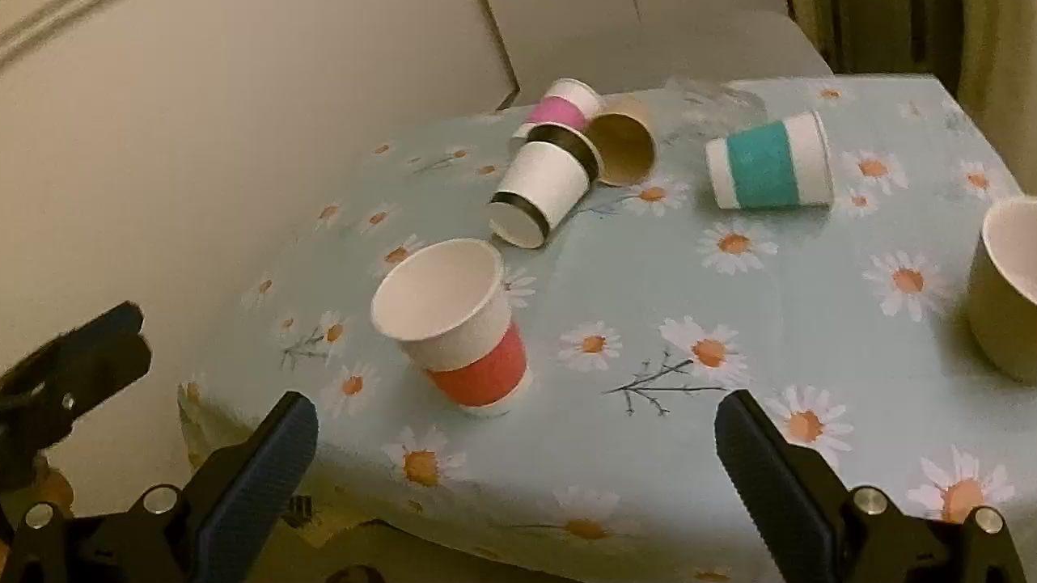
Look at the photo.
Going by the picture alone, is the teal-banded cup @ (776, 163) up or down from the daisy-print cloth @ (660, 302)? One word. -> Up
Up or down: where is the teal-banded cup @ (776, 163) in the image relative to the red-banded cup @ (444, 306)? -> Up
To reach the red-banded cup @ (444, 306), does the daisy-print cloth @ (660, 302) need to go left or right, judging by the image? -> Left
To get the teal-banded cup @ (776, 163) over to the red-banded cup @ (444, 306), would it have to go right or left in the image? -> Left
